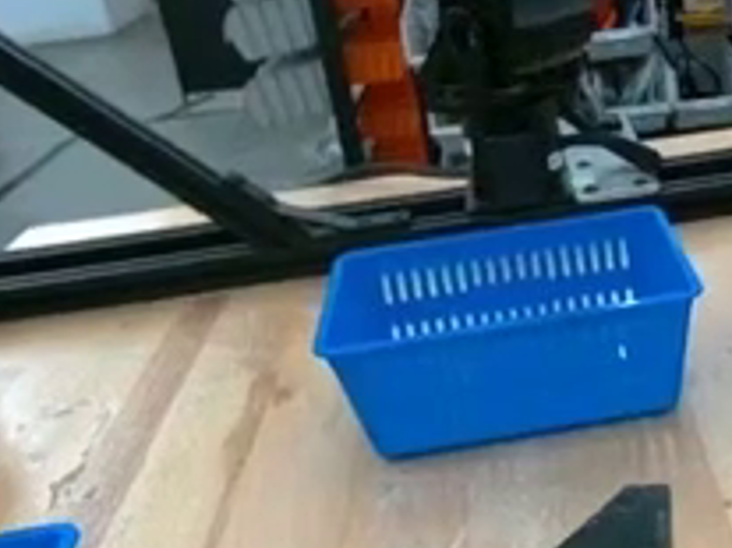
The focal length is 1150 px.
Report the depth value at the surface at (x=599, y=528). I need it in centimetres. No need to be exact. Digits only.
9
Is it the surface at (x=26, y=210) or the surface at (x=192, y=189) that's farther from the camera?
surface at (x=26, y=210)
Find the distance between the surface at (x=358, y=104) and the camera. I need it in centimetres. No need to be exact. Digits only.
279
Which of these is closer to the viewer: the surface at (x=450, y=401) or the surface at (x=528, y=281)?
surface at (x=450, y=401)
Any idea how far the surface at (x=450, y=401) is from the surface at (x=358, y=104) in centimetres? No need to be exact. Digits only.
238
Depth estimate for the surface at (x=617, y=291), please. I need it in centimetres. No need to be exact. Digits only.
53
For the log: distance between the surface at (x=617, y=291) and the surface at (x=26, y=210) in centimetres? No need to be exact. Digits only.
311
